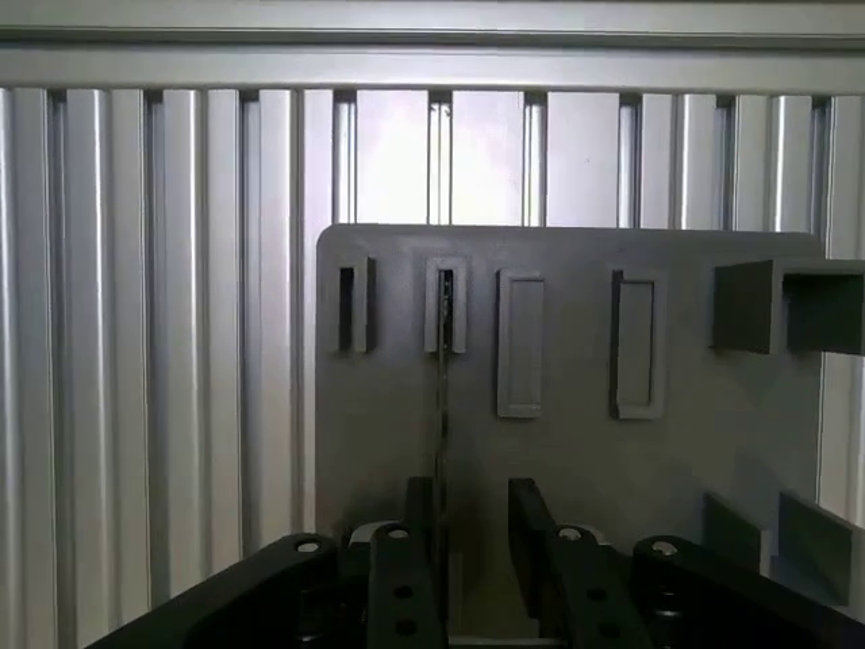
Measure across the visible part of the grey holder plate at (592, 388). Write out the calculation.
Actual size ~ 20.7 cm
Opposite edges: (316, 427), (816, 435)
Size in pixels = sqrt((816 - 316)**2 + (435 - 427)**2) = 500 px
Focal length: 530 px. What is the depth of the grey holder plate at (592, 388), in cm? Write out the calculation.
Distance = focal length * actual size / size in pixels = 530 * 20.7 / 500 = 21.9 cm
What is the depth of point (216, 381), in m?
0.22
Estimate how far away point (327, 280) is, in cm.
19.6
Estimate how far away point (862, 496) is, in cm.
22.6
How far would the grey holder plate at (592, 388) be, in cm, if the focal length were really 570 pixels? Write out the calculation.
Distance = focal length * actual size / size in pixels = 570 * 20.7 / 500 = 23.6 cm
